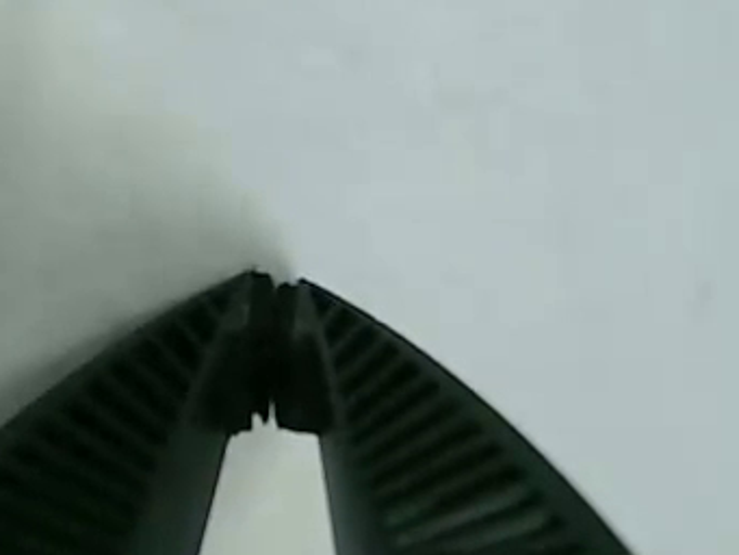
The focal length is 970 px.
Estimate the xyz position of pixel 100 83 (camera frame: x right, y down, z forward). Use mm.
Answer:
(-33, -24, 119)

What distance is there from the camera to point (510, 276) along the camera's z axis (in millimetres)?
164

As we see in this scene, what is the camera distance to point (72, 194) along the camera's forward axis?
122mm

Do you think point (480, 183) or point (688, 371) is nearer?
point (480, 183)

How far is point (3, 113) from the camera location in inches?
4.51

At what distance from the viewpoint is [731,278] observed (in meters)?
0.19

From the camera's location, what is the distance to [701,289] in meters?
0.19

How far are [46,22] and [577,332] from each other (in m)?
0.11

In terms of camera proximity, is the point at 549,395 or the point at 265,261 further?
the point at 549,395

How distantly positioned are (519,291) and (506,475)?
0.07 metres

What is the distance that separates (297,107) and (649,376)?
0.10 m

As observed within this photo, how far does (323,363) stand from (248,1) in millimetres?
48

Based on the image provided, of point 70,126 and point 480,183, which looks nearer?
point 70,126

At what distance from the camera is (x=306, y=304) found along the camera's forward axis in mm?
125

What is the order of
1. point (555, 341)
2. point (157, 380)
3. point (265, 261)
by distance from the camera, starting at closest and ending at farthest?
point (157, 380)
point (265, 261)
point (555, 341)

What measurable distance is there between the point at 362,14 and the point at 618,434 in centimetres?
10.2

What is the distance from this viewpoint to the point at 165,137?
12.6cm

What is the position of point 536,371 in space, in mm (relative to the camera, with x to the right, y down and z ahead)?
(29, 16, 176)

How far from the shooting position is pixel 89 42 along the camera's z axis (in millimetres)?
116

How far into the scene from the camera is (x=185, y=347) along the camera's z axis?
11.8 cm

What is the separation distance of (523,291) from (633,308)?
2.7 cm

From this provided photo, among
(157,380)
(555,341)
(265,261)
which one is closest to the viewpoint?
(157,380)

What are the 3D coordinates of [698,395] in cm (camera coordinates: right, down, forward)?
(6.5, 2.3, 20.1)
